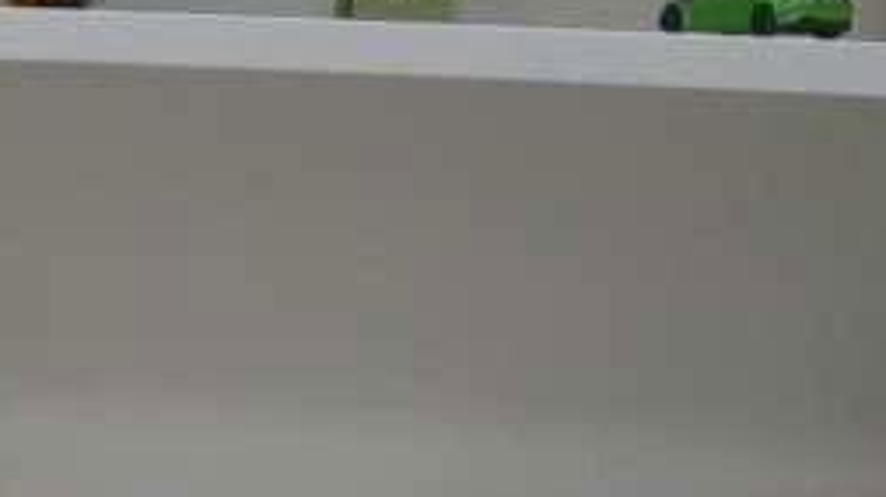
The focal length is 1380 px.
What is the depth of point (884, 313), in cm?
72.7
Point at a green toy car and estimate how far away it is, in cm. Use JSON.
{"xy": [754, 8], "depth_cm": 52.0}
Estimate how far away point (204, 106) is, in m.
0.72
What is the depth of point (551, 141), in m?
0.72
